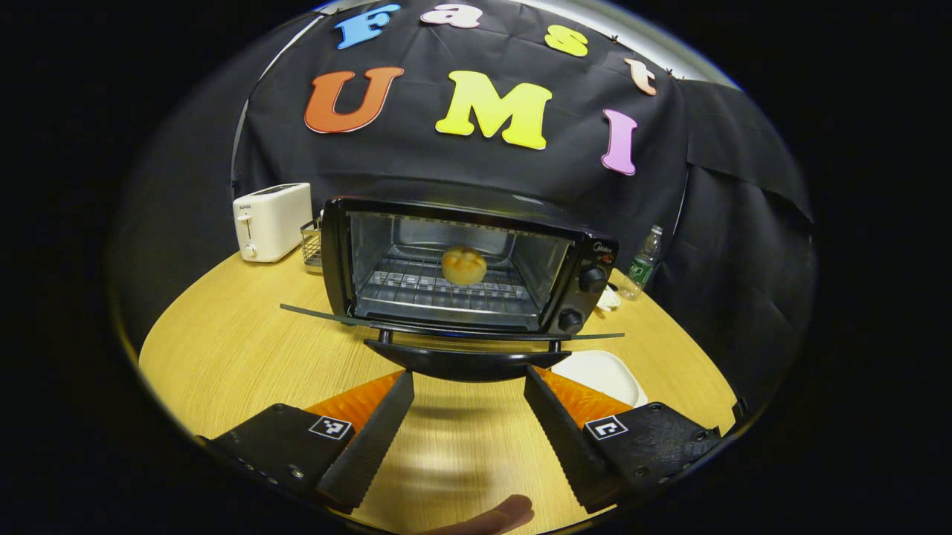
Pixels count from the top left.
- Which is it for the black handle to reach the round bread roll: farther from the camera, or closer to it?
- Farther
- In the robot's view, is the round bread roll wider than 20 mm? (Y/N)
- Y
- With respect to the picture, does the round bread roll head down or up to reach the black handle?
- Down
